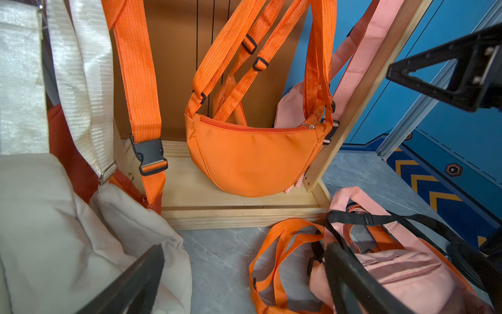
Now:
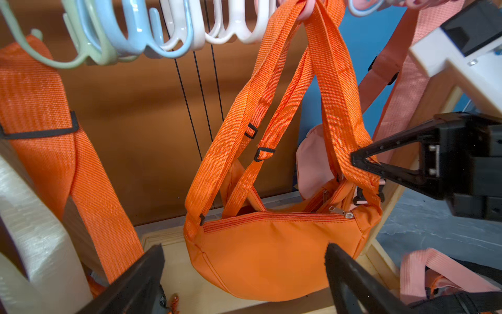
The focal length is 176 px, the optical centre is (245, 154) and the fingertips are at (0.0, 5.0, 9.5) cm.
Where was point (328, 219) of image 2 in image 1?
[296, 130]
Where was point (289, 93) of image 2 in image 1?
[288, 13]
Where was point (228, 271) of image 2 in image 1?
[213, 162]
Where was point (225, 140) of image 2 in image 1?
[231, 31]
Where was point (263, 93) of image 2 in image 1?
[267, 9]
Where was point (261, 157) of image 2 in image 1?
[258, 65]
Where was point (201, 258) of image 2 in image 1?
[194, 140]
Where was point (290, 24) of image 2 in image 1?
out of view
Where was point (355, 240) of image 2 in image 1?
[311, 147]
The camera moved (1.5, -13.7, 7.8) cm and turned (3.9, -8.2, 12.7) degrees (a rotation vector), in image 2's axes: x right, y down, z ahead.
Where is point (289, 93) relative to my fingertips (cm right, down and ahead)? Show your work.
Same point in image 1: (288, 13)
Lens distortion: small, but non-square pixels can throw off triangulation
Depth ≈ 19.2 cm
Right of the camera ≈ 4.7 cm
Down from the camera ≈ -6.2 cm
Offset = (right, down, depth) − fingertips = (4.7, -6.2, 19.2) − (0.0, 5.0, 9.5) = (4.7, -11.2, 9.7) cm
Is that point where the fingertips would close? no
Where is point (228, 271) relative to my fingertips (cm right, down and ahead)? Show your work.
Same point in image 1: (213, 162)
Lens distortion: small, but non-square pixels can throw off triangulation
Depth ≈ 29.1 cm
Right of the camera ≈ -2.8 cm
Down from the camera ≈ 18.2 cm
Offset = (right, down, depth) − fingertips = (-2.8, 18.2, 29.1) − (0.0, 5.0, 9.5) = (-2.8, 13.2, 19.6) cm
Is that point where the fingertips would close? no
